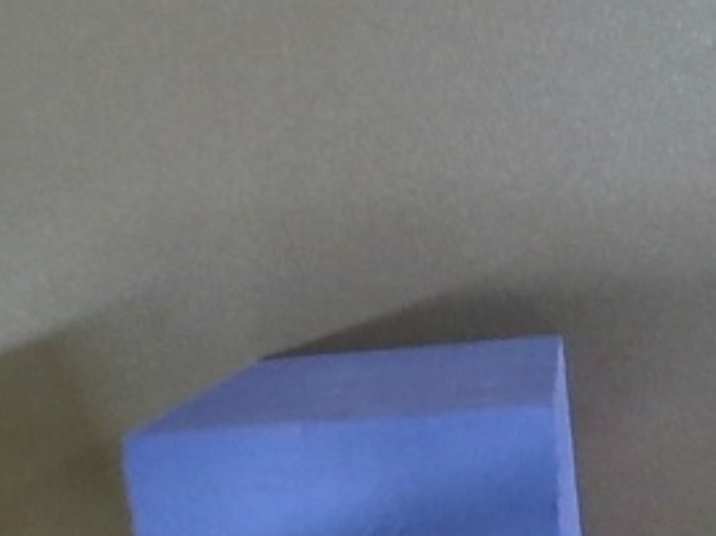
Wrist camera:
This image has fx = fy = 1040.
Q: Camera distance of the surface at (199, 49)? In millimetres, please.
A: about 205 mm
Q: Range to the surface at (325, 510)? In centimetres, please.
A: about 14.1 cm
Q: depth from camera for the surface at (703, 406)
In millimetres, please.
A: about 191 mm
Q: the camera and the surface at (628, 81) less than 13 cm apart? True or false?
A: false
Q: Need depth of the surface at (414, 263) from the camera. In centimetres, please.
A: about 20.0 cm
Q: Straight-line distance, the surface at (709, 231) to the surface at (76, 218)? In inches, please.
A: about 4.8 in
